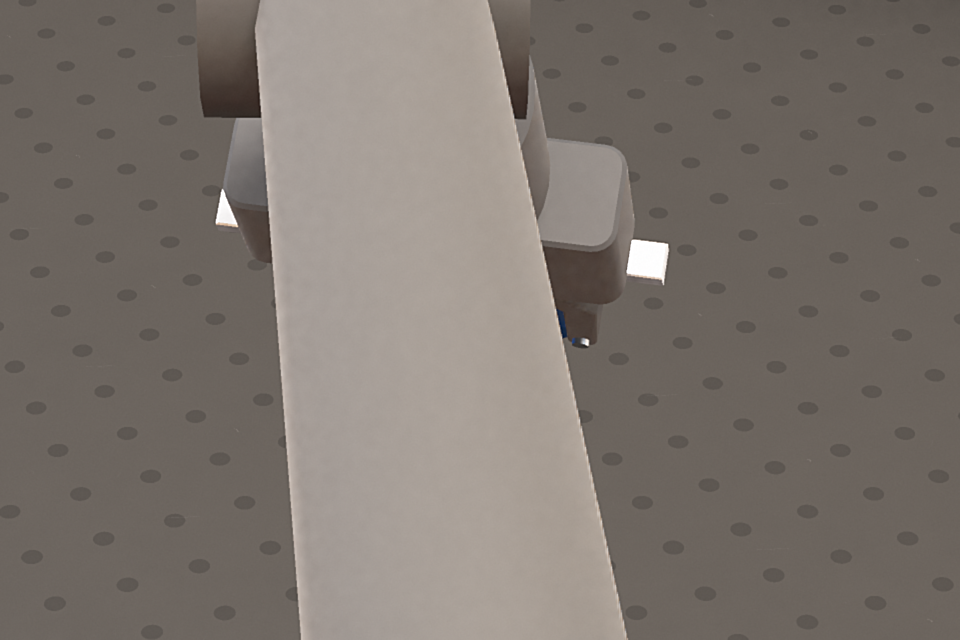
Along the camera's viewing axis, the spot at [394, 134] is 690 mm out.
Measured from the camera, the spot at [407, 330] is 623 mm away.
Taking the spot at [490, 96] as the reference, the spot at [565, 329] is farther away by 290 mm.
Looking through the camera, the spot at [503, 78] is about 750 mm away.
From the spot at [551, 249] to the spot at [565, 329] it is 77 mm.
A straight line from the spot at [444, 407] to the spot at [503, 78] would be 163 mm long.
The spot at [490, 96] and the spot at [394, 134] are 39 mm apart.
